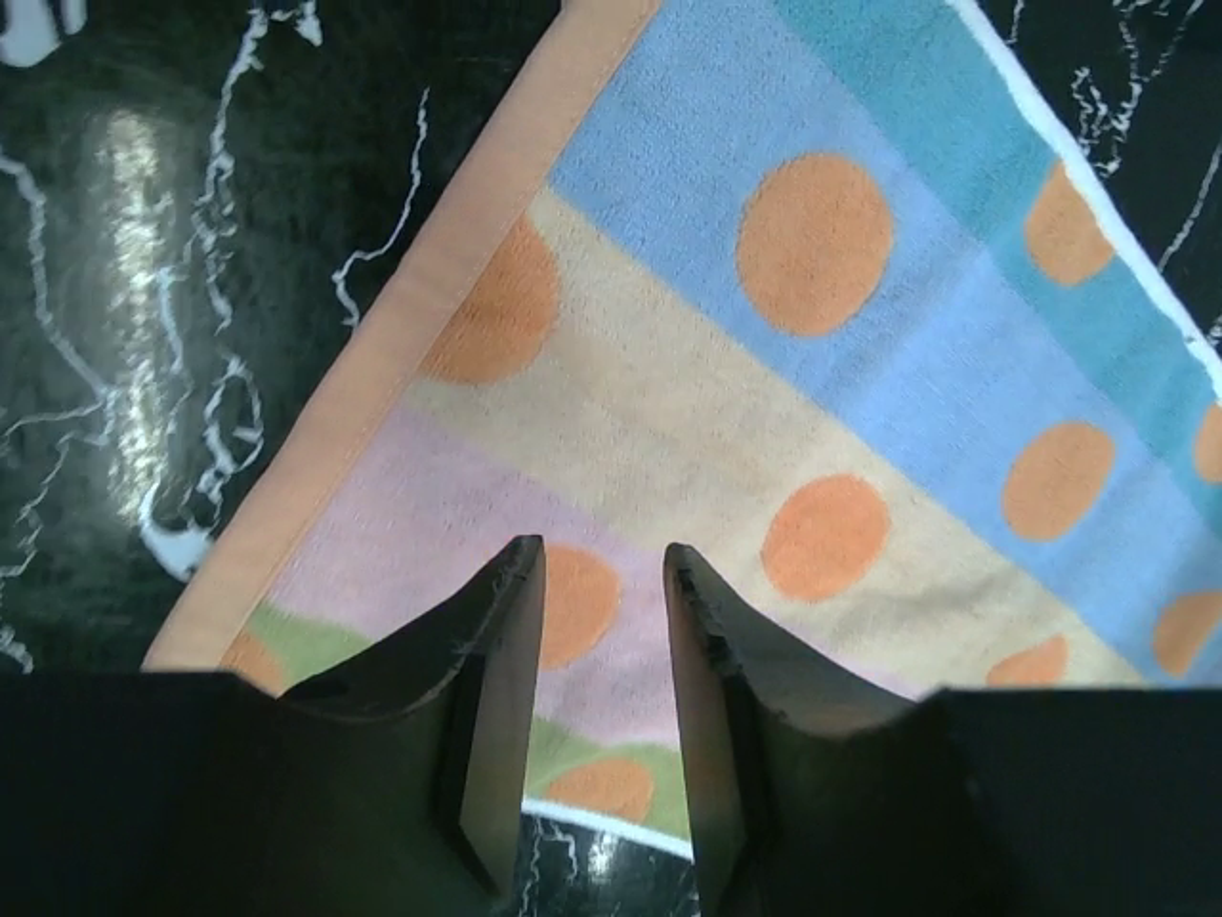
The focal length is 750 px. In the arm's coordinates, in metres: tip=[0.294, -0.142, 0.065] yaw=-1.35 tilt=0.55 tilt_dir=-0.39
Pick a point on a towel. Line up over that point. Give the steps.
Towel: pixel (774, 287)
Going straight down, the gripper lands at: (542, 465)
Gap right in the picture ≈ 0.061 m
Gap up in the picture ≈ 0.043 m
Picture right, in the arm's axes = (cos(yaw), sin(yaw)) = (cos(-1.35), sin(-1.35)) = (0.219, -0.976)
Picture up, in the arm's axes = (-sin(yaw), cos(yaw)) = (0.976, 0.219)
Move = gap right × picture right + gap up × picture up = 0.061 × (0.219, -0.976) + 0.043 × (0.976, 0.219) = (0.055, -0.050) m
Goal = tip + move = (0.294, -0.142) + (0.055, -0.050) = (0.349, -0.192) m
Distance to move = √(0.055² + (-0.050)²) = 0.074 m
Lined up to begin with (within 0.02 m)? 0.074 ≥ 0.02, so no
